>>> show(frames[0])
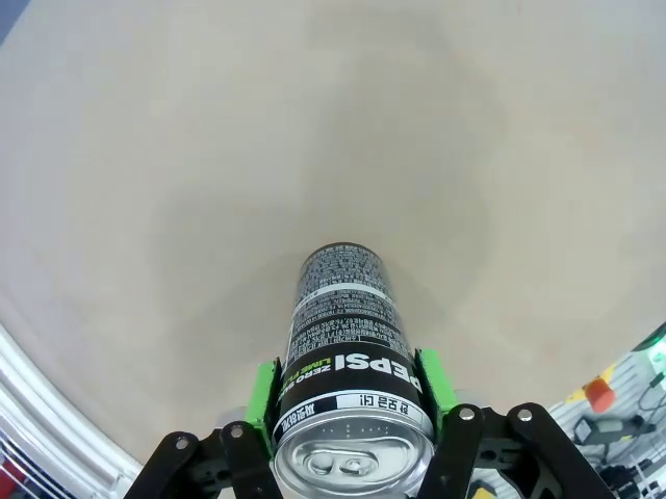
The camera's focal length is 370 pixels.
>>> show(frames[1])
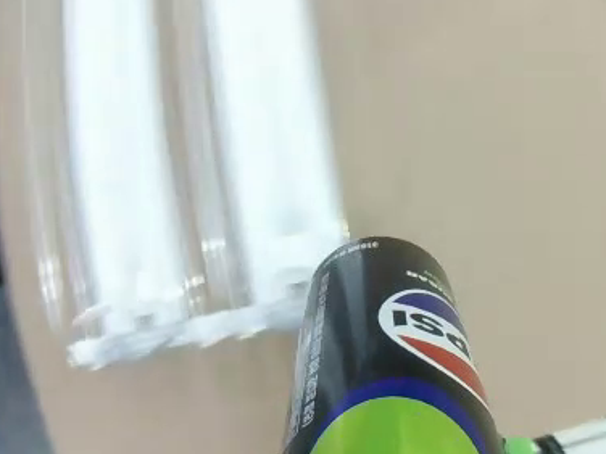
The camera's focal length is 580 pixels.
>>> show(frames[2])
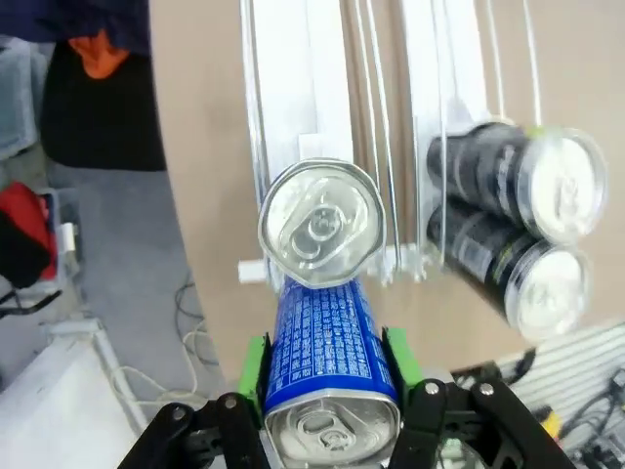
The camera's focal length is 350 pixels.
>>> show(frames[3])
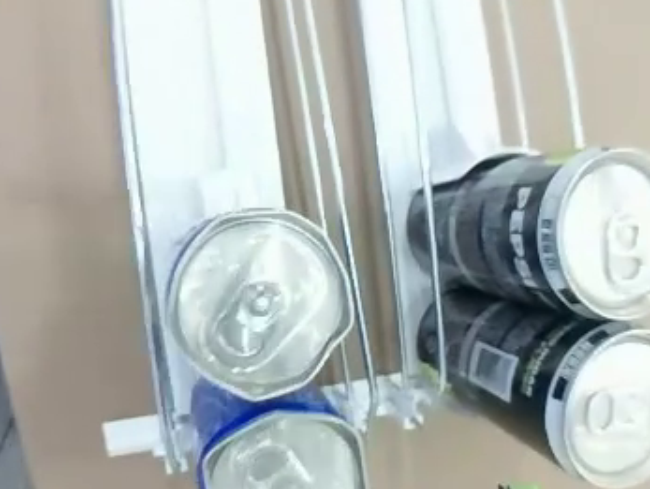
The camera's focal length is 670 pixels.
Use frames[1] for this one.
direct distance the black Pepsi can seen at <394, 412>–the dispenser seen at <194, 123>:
34.2 centimetres.
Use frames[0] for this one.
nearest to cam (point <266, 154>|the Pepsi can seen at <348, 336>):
The Pepsi can seen at <348, 336>.
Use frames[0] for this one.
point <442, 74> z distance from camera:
20.7 centimetres.
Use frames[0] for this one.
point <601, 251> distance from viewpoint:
25.6 centimetres.
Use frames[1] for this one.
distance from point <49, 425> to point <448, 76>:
41.7 centimetres.
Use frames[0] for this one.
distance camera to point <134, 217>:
24.6 centimetres.
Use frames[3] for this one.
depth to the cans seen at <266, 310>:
17.8 centimetres.
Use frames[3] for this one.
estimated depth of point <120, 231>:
30.8 centimetres.
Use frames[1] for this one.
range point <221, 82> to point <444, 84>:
16.3 centimetres.
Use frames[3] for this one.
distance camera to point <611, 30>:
36.6 centimetres.
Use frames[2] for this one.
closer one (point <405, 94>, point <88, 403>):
Point <405, 94>.
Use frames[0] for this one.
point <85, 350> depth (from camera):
29.9 centimetres.
